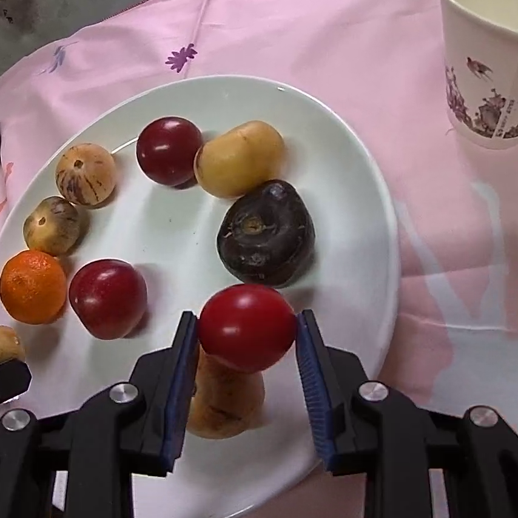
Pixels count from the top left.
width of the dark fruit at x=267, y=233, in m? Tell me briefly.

Around 0.045 m, I'd say.

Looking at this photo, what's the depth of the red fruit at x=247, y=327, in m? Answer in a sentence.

That's 0.116 m.

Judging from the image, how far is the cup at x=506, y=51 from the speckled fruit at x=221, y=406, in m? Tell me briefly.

0.174 m

